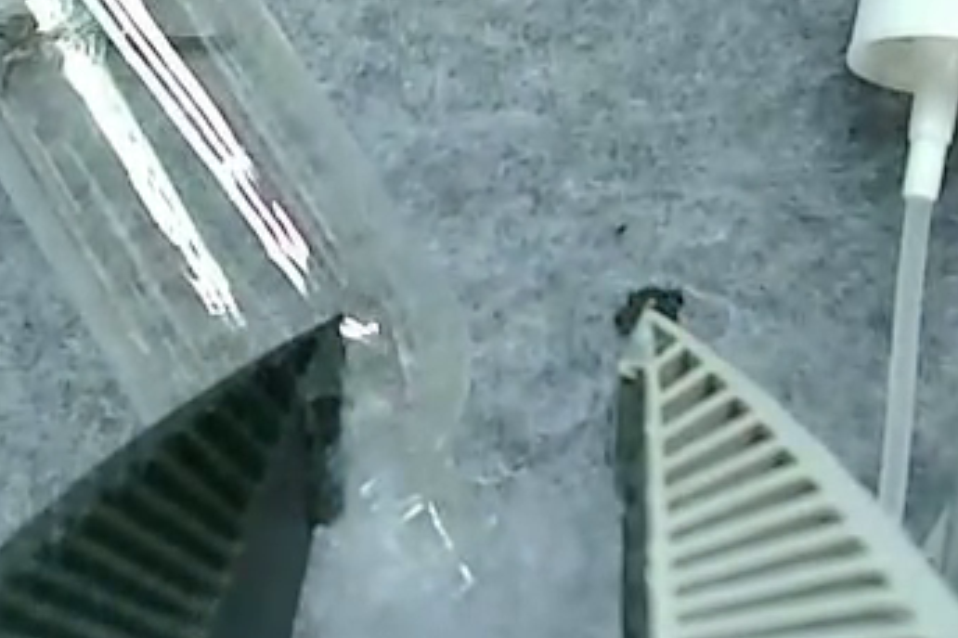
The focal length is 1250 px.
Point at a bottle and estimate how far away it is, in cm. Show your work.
Location: (199, 199)
Opposite edges: (65, 288), (336, 112)
Size in the image = √((336 - 65)² + (288 - 112)²) = 323 px
Actual size ≈ 4.8 cm
Distance from the camera = focal length × actual size / size in the image = 1250 × 4.8 / 323 = 18.6 cm
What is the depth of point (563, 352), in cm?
17.2
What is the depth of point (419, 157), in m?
0.181
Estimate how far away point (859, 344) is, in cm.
16.6
